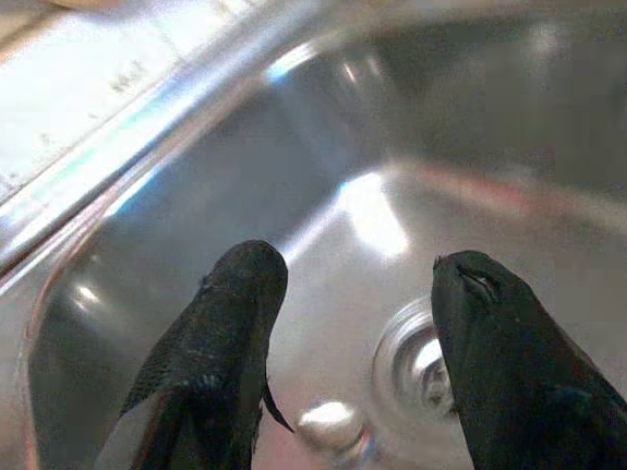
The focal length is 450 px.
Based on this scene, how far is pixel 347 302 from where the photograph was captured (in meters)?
0.379

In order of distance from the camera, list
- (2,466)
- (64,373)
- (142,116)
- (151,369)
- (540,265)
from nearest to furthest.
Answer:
(151,369) → (2,466) → (64,373) → (540,265) → (142,116)

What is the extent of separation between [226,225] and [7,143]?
188mm

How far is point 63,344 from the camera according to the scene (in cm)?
27.4

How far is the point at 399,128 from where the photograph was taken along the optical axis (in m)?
0.402

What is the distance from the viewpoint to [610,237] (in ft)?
1.016

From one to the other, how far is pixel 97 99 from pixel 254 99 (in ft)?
0.464

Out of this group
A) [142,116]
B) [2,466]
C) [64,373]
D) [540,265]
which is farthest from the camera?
[142,116]

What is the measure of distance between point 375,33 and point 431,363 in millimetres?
260

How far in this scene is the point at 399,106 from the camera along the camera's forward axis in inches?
15.10

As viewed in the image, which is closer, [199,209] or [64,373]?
[64,373]

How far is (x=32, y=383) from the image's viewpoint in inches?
9.26

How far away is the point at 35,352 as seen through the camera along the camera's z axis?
25.5 centimetres

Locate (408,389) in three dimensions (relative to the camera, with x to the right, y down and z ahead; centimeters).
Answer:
(6.8, 11.1, 31.5)

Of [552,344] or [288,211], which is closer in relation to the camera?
[552,344]

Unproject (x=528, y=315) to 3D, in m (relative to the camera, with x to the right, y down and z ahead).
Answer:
(0.035, 0.013, 0.072)

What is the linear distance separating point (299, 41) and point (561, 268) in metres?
0.288

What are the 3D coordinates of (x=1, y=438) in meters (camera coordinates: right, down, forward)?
(-0.151, 0.099, 0.213)

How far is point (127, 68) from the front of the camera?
38.8cm

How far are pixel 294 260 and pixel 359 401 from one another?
0.148 meters

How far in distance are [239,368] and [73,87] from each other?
1.279 feet

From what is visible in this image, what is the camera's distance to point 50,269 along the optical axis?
12.28 inches

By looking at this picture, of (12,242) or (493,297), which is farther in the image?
(12,242)
